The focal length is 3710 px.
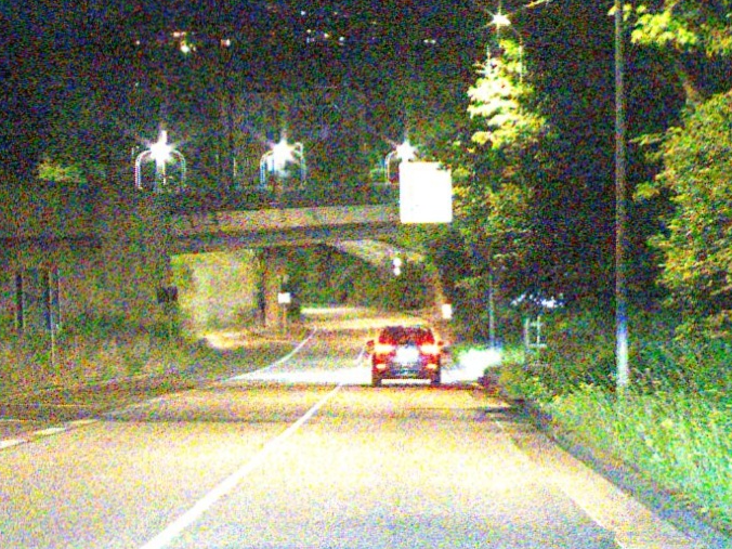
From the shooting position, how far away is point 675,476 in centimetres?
3343

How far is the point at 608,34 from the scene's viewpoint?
58450 mm

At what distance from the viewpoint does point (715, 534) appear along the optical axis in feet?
88.7

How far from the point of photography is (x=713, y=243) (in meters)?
45.0
